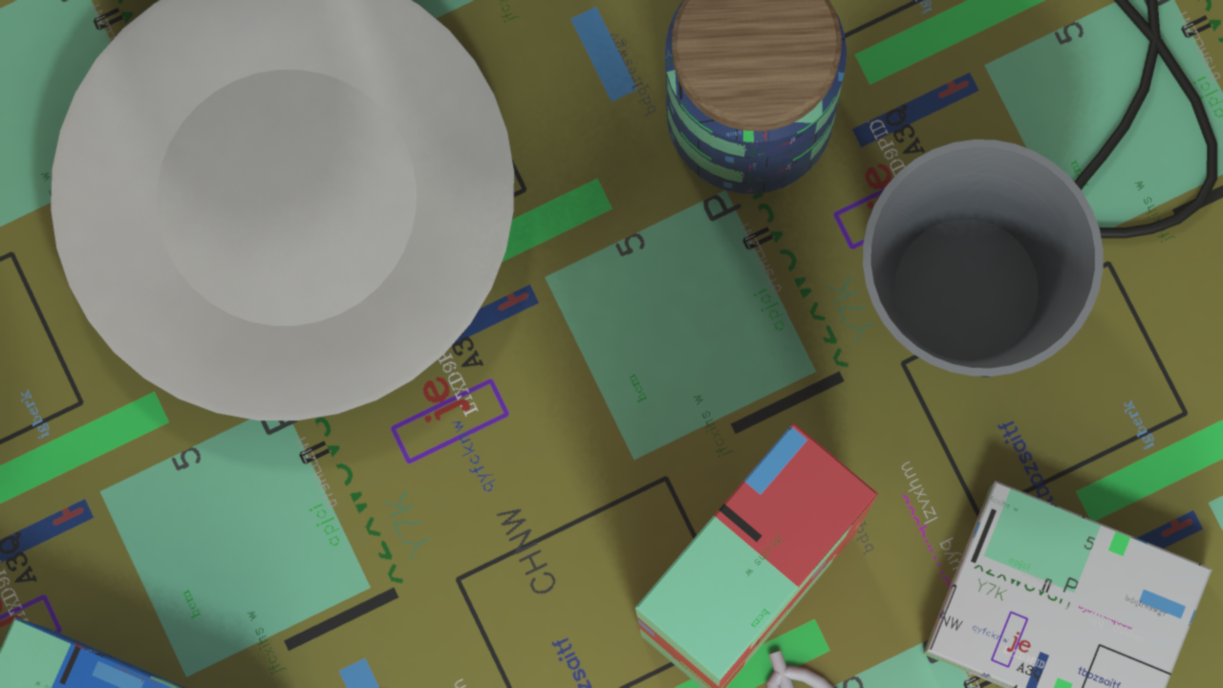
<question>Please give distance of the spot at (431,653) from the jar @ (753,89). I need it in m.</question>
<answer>0.27 m</answer>
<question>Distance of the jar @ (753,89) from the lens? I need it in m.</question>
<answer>1.28 m</answer>
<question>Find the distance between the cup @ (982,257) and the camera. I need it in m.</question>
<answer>1.40 m</answer>
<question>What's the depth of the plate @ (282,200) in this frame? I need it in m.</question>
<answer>1.41 m</answer>
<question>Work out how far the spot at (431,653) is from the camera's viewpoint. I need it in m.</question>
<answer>1.39 m</answer>
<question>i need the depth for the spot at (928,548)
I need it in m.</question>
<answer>1.39 m</answer>
